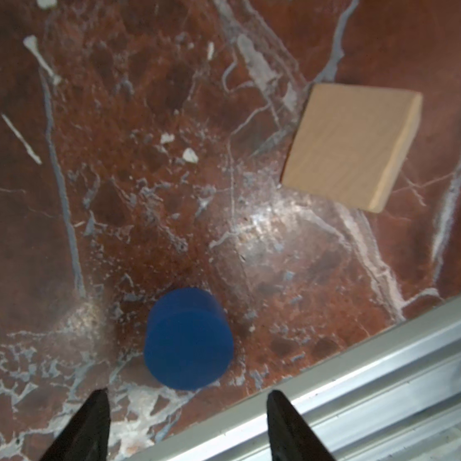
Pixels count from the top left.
Edge to edge, the blue disc spans 2.8 cm.
